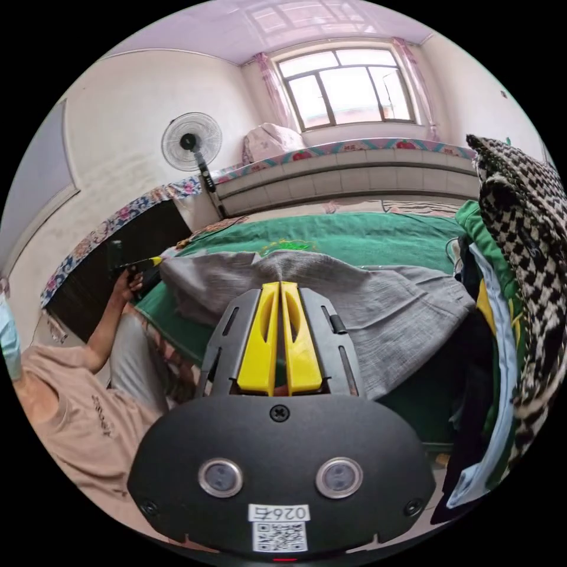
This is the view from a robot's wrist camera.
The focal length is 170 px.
Tell me the distance from the viewpoint to the spot at pixel (x=235, y=207). Report lengths in centimetres. No need to be exact. Spell it out. Answer: Two hundred twenty-one centimetres.
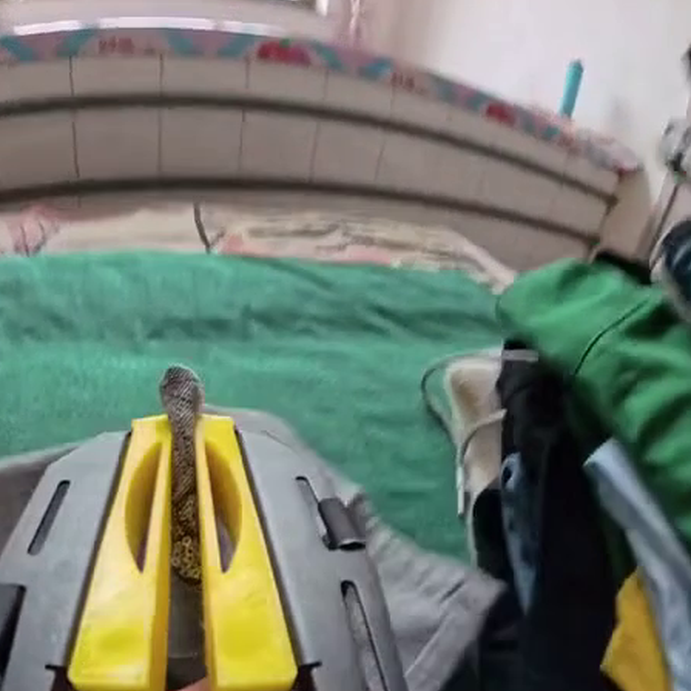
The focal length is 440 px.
Tell me the distance from the viewpoint to the spot at pixel (x=381, y=443). Report lengths in centimetres. No need to be exact. Spell it out. Answer: Fifty-two centimetres.
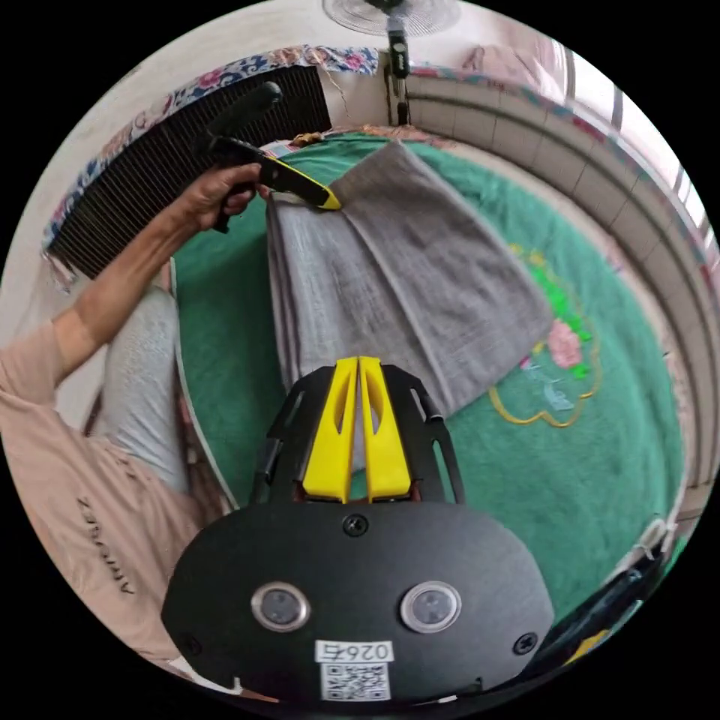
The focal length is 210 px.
Tell me the distance from the viewpoint to the spot at pixel (x=369, y=341). Report lengths in centimetres. No need to be exact. Spell it out. Answer: Thirty centimetres.
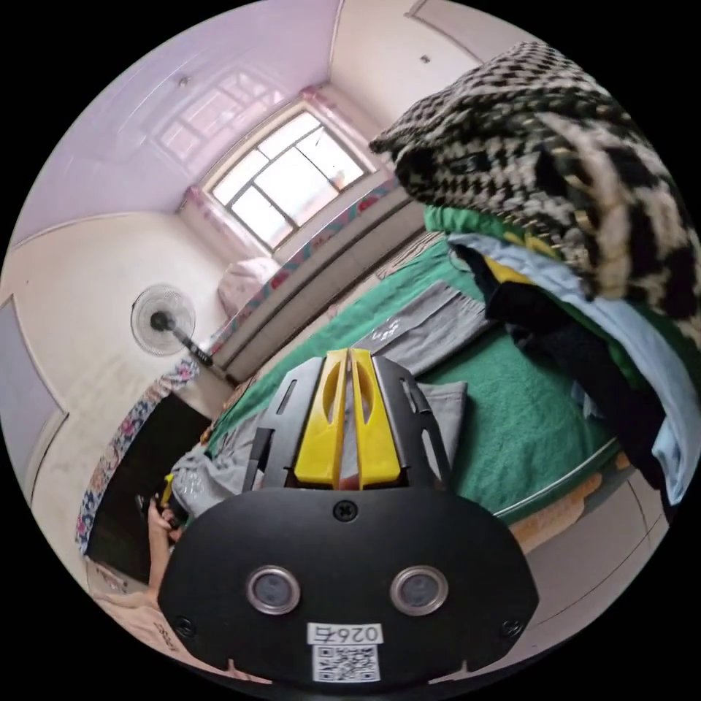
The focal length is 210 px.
Tell me the distance from the viewpoint to the spot at pixel (x=236, y=298). Report lengths in centimetres. No need to be exact. Spell it out. Answer: Three hundred eleven centimetres.
